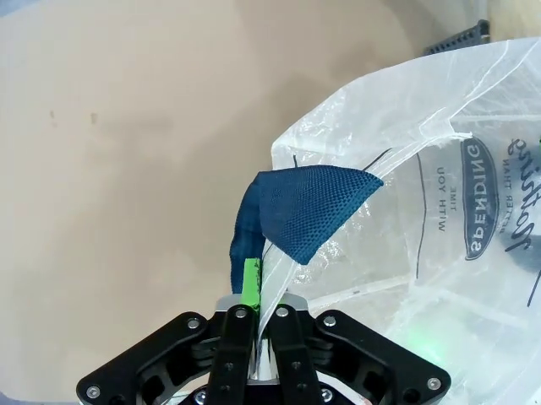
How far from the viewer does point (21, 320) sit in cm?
30.6

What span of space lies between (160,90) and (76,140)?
0.388 feet

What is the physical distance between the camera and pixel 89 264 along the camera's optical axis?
0.33 m

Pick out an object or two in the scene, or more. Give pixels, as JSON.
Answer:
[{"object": "navy blue woven-mesh strap handle", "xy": [296, 211]}, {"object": "dark blue oval logo", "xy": [481, 198]}]

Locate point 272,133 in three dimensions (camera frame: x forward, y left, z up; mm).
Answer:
(364, 5, 103)

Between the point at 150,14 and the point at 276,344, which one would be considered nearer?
the point at 276,344

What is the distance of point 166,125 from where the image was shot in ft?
1.08

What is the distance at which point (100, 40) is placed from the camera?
0.28m

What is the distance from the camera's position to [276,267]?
0.12 metres

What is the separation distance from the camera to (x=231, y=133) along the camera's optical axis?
35.2cm

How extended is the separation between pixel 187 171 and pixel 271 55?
0.18 m

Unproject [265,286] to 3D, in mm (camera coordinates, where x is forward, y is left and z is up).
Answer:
(126, 5, -29)

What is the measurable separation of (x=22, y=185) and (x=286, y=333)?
1.253 feet

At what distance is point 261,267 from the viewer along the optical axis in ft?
0.44

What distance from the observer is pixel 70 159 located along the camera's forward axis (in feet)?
1.00

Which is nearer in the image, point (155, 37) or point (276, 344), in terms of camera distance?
point (276, 344)

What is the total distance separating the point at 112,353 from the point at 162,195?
238 mm

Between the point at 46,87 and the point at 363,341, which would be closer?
the point at 363,341
